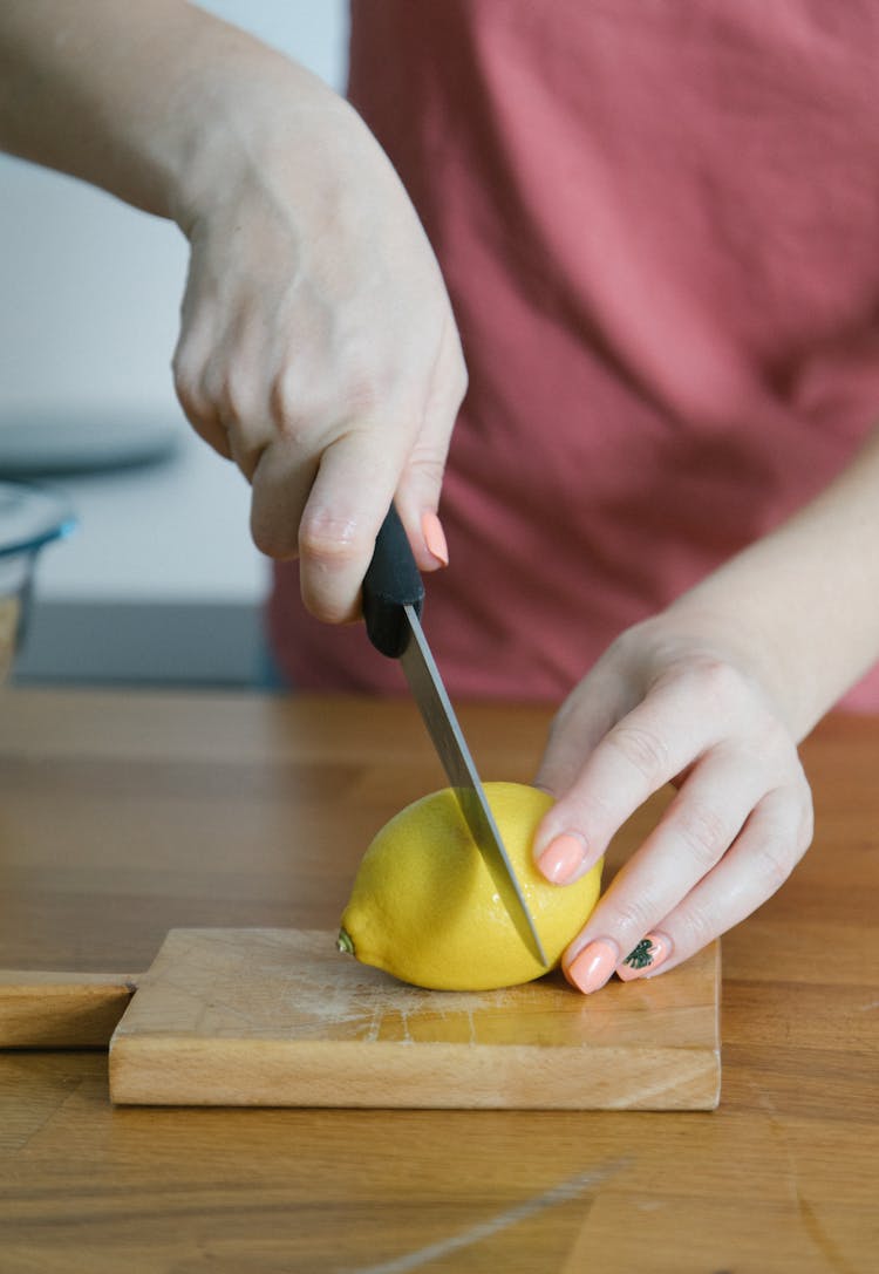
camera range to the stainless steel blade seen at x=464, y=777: 0.653m
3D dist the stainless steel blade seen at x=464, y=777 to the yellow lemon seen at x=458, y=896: 0.034m
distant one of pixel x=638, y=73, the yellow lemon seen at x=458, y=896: pixel x=638, y=73
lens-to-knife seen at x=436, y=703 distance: 0.661m
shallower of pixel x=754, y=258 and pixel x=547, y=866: pixel x=547, y=866
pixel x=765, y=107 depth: 0.902m
